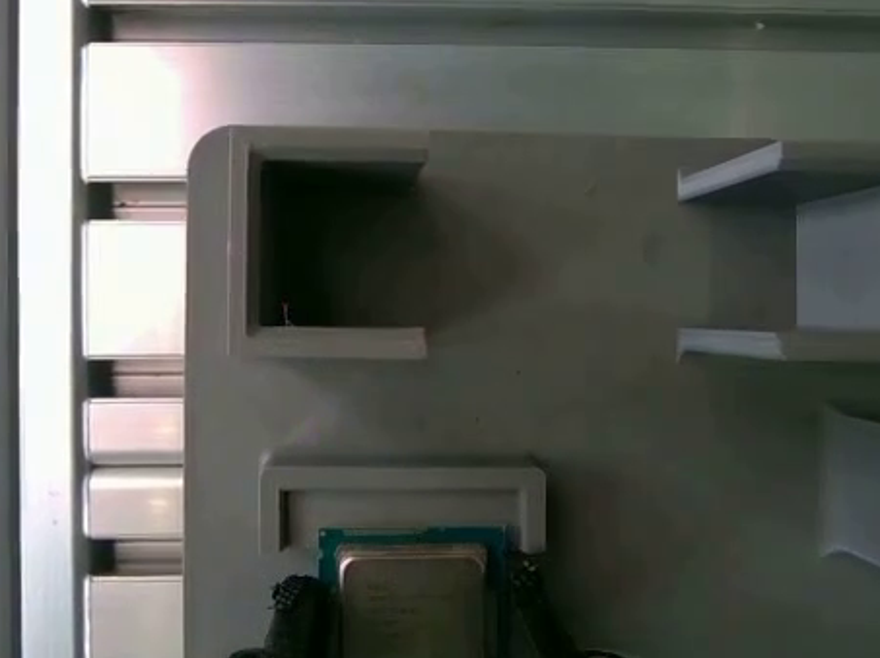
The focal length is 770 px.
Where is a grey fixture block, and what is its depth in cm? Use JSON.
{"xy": [879, 214], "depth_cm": 14.6}
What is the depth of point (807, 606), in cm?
17.1
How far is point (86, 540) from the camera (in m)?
0.174
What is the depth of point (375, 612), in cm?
15.0
